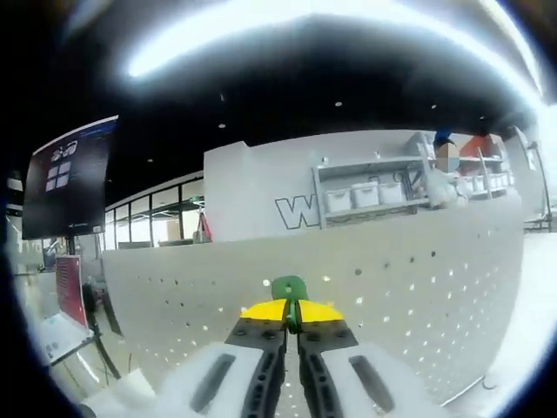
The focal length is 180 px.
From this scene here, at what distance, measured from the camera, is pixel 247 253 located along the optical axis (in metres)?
0.150

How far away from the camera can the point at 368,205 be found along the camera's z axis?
6.361 ft

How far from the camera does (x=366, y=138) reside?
8.651 ft

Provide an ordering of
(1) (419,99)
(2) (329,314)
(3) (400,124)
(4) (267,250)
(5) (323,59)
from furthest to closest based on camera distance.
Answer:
(3) (400,124)
(1) (419,99)
(5) (323,59)
(4) (267,250)
(2) (329,314)

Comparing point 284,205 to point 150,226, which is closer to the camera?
point 284,205

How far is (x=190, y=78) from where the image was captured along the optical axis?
4.449 feet

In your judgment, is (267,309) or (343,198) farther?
(343,198)

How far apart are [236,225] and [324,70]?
2.353 metres

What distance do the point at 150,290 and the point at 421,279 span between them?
0.294 meters

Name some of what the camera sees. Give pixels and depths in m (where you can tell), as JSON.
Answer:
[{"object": "green hook", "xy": [289, 289], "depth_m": 0.116}, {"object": "dark screen", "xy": [70, 178]}, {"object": "pegboard", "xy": [392, 287], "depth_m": 0.132}]

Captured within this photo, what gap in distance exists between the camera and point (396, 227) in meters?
0.136

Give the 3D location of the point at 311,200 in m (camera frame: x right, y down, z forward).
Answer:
(0.314, -0.193, 2.674)

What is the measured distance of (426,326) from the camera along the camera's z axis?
0.121 m

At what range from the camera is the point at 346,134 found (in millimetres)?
2680

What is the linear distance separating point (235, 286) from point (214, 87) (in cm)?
222.2

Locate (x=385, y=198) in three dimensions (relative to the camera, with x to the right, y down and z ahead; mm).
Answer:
(1122, -185, 1937)

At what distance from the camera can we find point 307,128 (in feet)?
8.577

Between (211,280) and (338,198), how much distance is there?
1.991 metres
